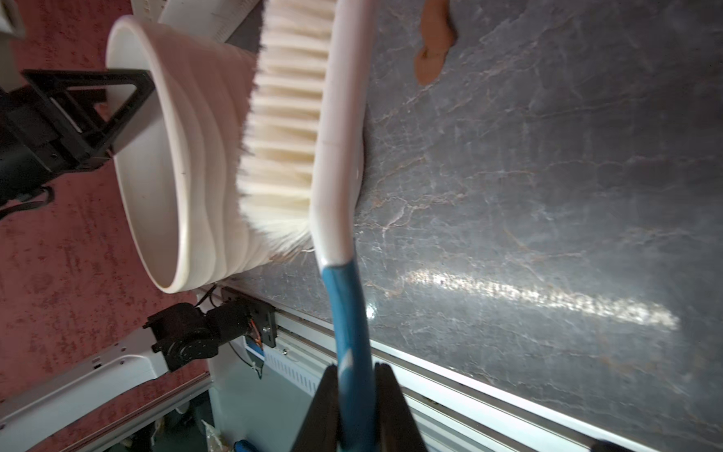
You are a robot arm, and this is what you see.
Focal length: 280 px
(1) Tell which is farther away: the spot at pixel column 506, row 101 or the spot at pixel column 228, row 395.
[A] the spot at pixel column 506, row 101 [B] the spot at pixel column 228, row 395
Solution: B
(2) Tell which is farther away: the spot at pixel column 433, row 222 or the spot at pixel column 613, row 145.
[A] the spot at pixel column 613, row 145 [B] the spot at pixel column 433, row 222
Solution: B
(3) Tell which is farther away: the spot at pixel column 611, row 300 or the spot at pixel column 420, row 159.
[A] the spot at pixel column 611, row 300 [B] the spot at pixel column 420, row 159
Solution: B
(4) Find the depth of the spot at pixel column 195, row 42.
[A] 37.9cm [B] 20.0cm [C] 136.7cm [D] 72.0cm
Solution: B
